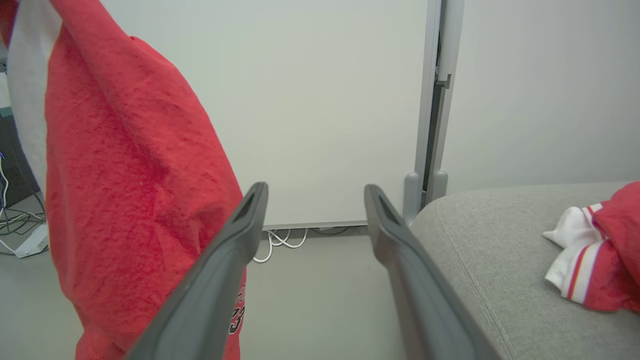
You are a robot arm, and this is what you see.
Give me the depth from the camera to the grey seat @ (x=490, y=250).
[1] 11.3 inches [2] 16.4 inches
1
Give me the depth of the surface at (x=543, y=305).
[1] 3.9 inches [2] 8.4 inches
2
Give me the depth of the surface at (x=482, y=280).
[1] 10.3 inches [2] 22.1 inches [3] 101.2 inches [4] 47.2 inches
1
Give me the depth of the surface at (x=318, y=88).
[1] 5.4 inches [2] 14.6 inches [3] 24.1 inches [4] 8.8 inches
3
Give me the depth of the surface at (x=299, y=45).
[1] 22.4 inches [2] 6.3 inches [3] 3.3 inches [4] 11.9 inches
1
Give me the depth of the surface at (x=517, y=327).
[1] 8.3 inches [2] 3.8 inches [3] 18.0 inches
1
